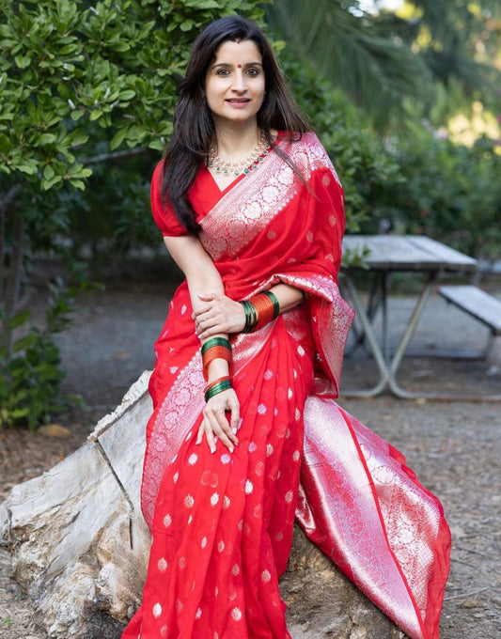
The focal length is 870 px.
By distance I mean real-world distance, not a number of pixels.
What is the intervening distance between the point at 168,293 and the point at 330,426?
7.87m

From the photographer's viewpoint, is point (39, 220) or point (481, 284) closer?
point (39, 220)

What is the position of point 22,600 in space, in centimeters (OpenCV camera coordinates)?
(-76, 94, 291)

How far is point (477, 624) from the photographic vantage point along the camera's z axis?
2807mm

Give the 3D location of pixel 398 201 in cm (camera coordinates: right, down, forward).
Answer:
(170, -136, 1004)

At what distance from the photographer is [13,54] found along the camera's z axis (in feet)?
10.5

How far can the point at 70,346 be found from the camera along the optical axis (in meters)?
7.31

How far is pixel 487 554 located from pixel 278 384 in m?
1.49

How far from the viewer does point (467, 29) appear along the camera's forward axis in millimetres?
13906

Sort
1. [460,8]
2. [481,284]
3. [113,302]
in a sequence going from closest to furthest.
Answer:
[113,302] < [481,284] < [460,8]

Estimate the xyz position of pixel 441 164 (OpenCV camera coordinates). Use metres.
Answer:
(2.29, -1.86, 10.45)

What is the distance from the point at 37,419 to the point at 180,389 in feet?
8.21

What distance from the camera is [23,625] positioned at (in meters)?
2.73

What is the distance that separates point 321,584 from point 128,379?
3767 mm

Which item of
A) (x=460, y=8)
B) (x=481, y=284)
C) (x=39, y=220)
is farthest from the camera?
(x=460, y=8)

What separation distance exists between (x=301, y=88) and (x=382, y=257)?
4.98 feet

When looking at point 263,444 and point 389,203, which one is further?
point 389,203

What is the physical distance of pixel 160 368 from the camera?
8.26 feet

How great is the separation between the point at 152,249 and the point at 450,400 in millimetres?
6107

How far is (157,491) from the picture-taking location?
7.84 feet

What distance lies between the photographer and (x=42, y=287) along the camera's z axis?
10.3m

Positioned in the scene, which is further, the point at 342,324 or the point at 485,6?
the point at 485,6

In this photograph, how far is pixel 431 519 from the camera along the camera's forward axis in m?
2.48
